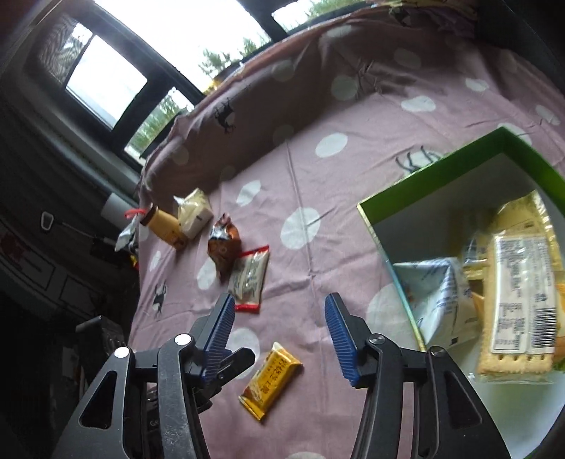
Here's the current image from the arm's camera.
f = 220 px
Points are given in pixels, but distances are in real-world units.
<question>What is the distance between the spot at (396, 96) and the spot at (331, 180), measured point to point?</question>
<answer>25.3 centimetres</answer>
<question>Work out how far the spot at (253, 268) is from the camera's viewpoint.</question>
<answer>30.9 centimetres</answer>
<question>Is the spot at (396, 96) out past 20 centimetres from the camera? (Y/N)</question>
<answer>Y</answer>
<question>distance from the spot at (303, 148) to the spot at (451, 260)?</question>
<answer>37.0 centimetres</answer>
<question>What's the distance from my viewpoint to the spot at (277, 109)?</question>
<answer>48.5 centimetres</answer>
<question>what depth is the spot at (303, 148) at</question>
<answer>42.0 centimetres</answer>
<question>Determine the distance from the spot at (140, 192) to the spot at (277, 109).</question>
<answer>61.3 centimetres</answer>
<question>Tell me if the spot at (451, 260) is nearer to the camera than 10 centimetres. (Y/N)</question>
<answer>N</answer>
